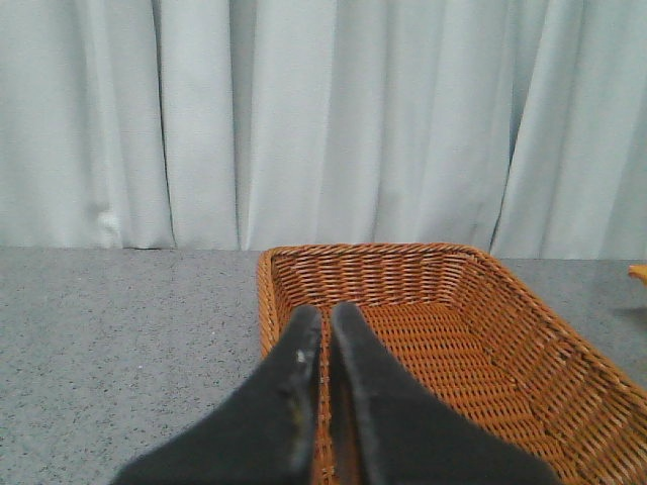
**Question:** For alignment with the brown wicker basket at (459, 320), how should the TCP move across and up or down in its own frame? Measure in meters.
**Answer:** Right: 0.140 meters, down: 0.195 meters

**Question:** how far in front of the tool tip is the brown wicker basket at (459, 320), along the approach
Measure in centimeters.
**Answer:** 33.4 centimeters

